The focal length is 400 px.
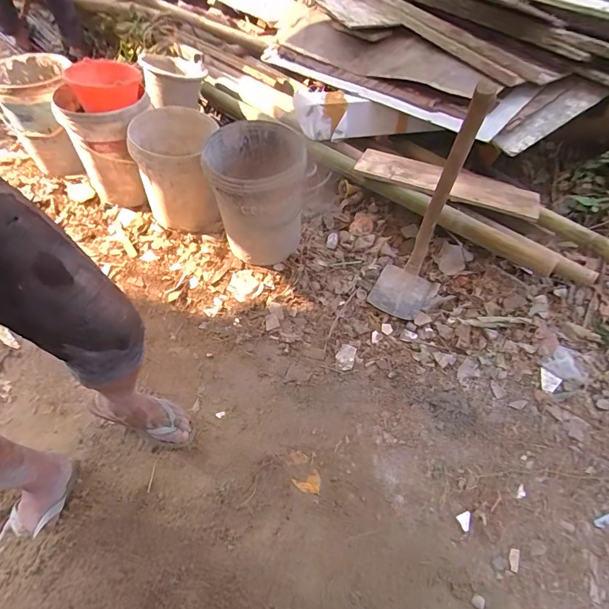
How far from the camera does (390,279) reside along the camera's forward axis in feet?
4.541

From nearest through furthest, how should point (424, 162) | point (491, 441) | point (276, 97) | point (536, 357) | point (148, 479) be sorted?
1. point (148, 479)
2. point (491, 441)
3. point (536, 357)
4. point (424, 162)
5. point (276, 97)

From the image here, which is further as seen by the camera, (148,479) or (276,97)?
(276,97)

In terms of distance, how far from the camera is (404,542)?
0.889 meters

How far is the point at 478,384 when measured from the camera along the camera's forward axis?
116.3cm

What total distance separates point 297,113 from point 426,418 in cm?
131.2

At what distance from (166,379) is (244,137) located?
2.631 ft

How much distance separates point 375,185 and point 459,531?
3.650 ft

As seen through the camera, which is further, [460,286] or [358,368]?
[460,286]

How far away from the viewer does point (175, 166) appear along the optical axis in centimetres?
126.3

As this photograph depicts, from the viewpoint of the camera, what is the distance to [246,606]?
0.760 m

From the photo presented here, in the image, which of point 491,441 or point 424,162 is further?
point 424,162

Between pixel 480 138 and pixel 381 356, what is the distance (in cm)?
86.7

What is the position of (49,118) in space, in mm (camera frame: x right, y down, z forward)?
(-926, -674, 1495)

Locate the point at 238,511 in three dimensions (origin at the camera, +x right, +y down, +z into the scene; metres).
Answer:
(-0.155, 0.486, 0.917)

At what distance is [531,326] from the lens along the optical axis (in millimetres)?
1277

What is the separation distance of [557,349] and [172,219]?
1.333 meters

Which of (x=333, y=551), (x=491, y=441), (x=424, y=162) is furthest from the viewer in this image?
(x=424, y=162)

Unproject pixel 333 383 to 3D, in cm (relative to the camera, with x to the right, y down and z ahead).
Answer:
(8.8, 23.5, 116.2)

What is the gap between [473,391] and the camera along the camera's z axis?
1.148 m

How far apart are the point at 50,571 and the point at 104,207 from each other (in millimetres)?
1235

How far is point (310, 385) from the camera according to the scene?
45.16 inches

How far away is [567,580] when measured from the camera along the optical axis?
2.788ft
